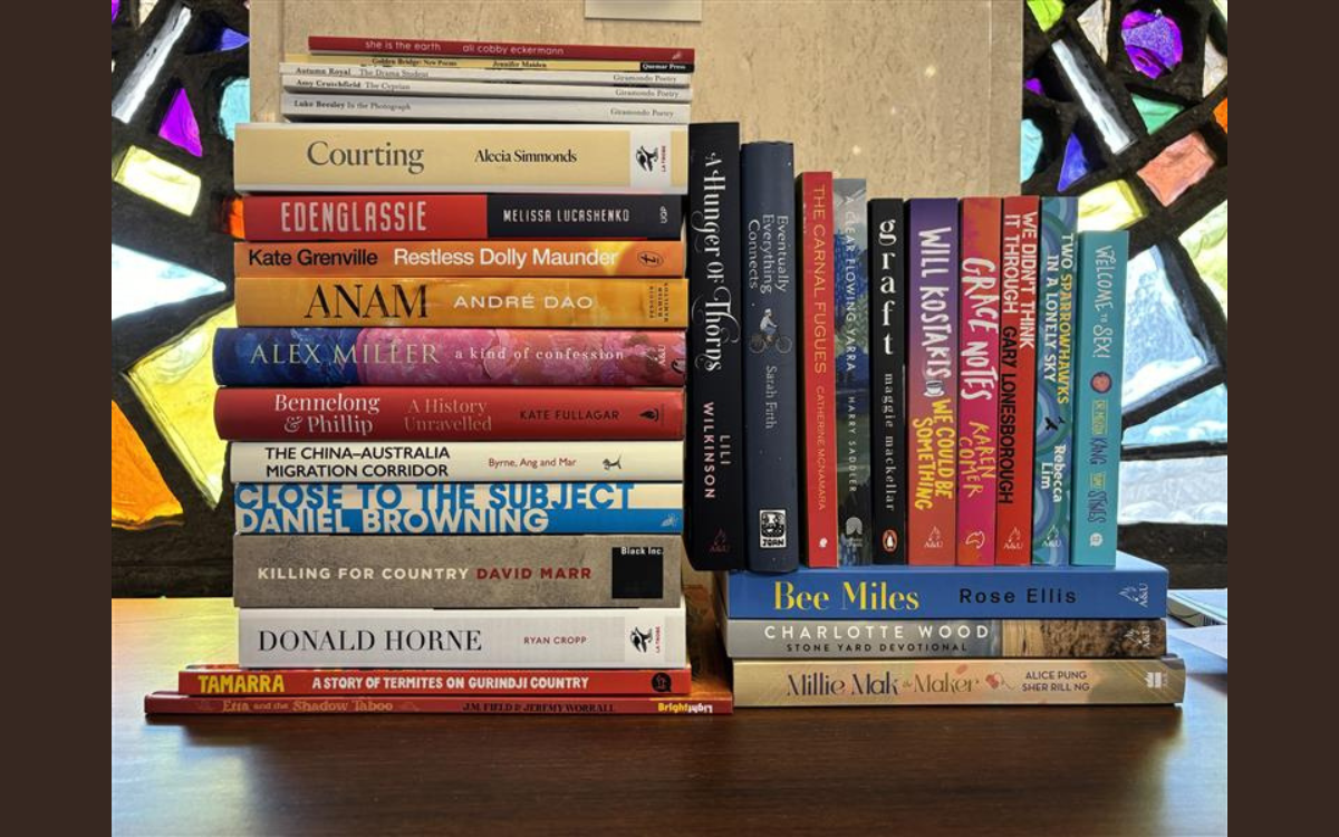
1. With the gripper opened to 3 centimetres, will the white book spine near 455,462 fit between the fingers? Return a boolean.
true
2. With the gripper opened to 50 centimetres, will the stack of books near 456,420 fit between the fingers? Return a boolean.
true
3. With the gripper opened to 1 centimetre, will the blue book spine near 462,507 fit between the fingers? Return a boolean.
false
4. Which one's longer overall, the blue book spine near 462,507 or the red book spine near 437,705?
the red book spine
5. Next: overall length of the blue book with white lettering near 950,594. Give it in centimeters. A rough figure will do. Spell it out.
twenty-three centimetres
